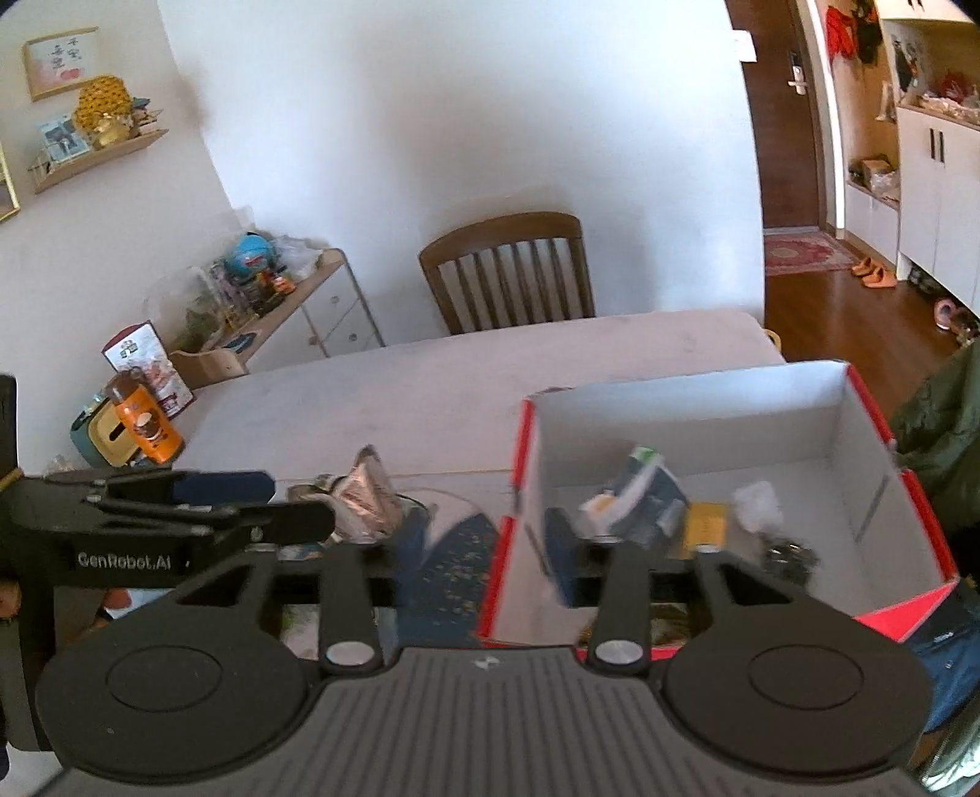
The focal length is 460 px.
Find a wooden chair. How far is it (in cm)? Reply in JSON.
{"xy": [509, 276], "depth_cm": 126.2}
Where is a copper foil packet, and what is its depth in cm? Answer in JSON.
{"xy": [368, 497], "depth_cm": 41.5}
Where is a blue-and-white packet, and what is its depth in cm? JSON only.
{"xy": [644, 497], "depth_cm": 33.5}
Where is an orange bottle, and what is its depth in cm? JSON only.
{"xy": [147, 423], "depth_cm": 66.4}
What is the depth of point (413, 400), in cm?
62.3
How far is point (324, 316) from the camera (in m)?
1.253
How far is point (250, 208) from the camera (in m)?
1.303
